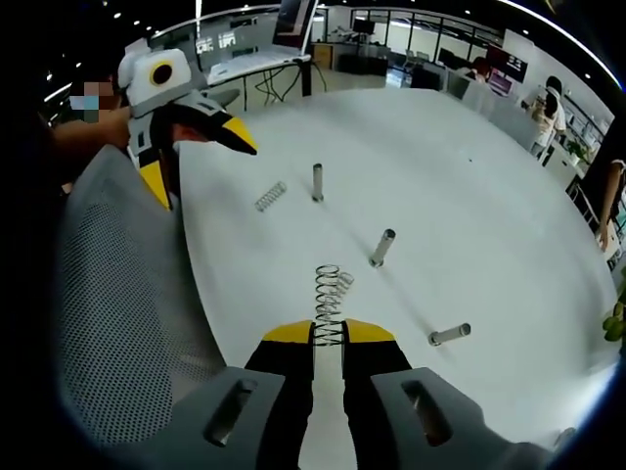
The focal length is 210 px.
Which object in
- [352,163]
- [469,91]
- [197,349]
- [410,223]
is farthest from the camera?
[469,91]

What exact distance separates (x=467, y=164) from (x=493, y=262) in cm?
26.1

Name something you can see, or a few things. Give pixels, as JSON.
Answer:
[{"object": "spring", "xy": [328, 295]}]

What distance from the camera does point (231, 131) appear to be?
171 millimetres

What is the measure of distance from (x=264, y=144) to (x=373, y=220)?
27.3 cm

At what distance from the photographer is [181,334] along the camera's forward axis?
0.588 feet

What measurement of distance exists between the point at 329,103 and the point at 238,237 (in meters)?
0.498

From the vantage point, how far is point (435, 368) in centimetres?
15.9

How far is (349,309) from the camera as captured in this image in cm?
20.3

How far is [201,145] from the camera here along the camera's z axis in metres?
0.408

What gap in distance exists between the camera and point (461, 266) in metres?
0.229

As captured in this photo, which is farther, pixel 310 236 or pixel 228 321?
pixel 310 236

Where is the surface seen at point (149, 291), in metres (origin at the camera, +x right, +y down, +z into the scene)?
(-0.206, 0.071, 0.177)

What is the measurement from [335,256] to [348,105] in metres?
0.501

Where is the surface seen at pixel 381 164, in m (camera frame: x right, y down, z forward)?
(0.109, -0.123, 0.350)

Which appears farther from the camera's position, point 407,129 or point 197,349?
point 407,129

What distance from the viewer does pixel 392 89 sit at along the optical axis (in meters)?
0.696

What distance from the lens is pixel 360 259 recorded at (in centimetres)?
23.8
